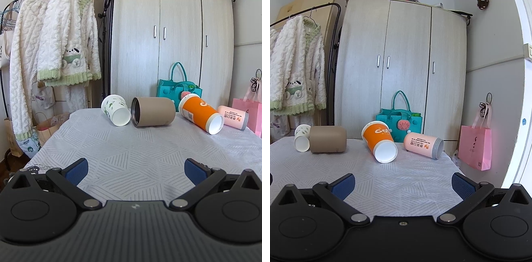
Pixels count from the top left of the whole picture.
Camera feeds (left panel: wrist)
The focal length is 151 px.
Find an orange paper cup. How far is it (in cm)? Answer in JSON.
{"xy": [201, 116], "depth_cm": 37.9}
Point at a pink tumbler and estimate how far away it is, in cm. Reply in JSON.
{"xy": [233, 117], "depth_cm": 40.4}
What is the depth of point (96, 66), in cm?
92.8
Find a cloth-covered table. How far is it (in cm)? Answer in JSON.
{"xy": [133, 153], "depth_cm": 27.5}
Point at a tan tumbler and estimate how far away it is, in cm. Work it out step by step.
Position in the image: (153, 114)
Opposite edges: (152, 97), (152, 126)
Span in pixels = 126 − 97 = 29 px
Real span ≈ 7.3 cm
Distance = focal length × real span / span in pixels = 151 × 7.3 / 29 = 38.0 cm
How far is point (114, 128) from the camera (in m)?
0.376
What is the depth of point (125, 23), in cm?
88.0
